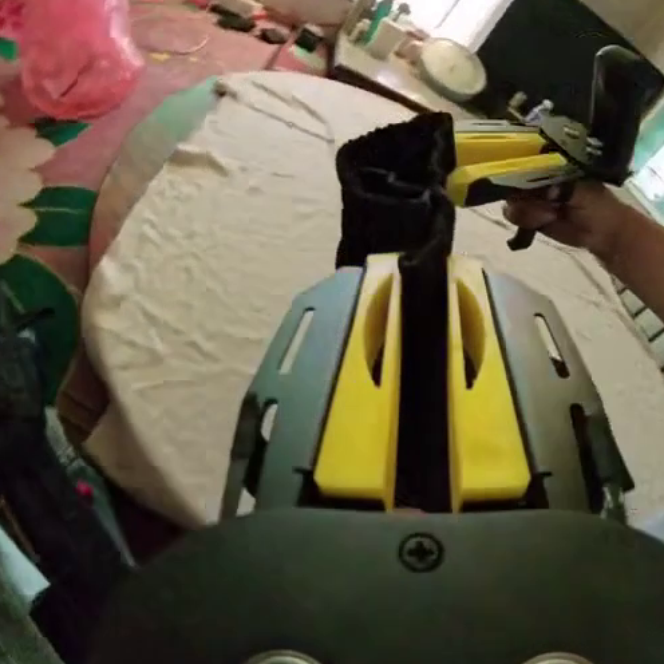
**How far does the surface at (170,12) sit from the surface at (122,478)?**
168.6 cm

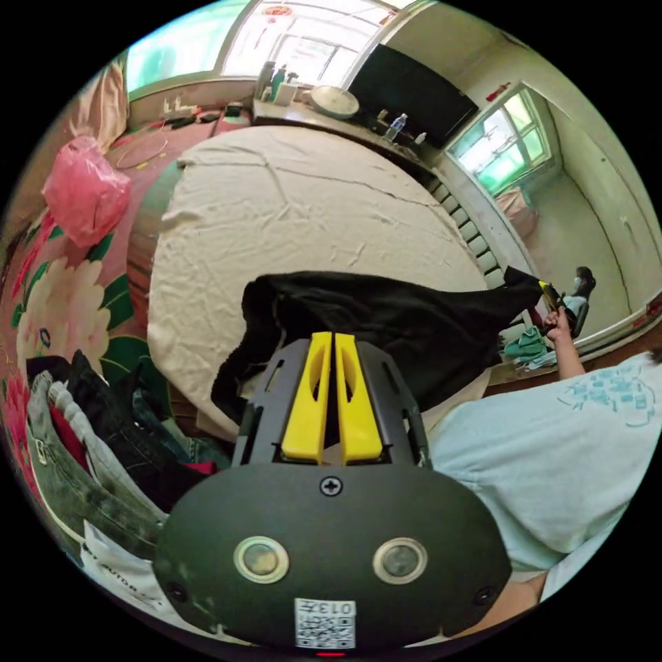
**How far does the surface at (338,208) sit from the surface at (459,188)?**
159.0 cm

